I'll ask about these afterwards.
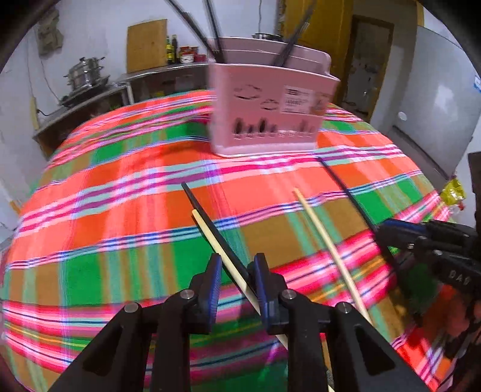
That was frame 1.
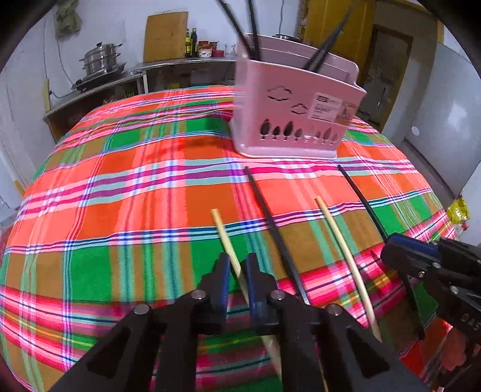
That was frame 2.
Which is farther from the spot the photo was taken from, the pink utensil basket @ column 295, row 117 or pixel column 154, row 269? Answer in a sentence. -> I'd go with the pink utensil basket @ column 295, row 117.
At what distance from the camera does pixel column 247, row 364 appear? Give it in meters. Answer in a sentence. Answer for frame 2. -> I'd say 0.084 metres.
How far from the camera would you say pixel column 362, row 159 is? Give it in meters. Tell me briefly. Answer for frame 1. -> About 0.231 metres from the camera.
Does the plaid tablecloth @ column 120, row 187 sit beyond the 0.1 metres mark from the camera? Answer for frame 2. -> yes
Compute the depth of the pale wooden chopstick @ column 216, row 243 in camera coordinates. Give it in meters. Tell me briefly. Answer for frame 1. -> 0.138 metres.
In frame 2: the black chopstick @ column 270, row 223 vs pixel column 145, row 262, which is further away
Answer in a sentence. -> The black chopstick @ column 270, row 223 is further.
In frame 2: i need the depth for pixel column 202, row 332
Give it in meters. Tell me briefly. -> Close to 0.068 metres.
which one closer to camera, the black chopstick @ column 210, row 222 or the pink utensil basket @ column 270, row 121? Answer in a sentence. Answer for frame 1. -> Pretty sure it's the black chopstick.
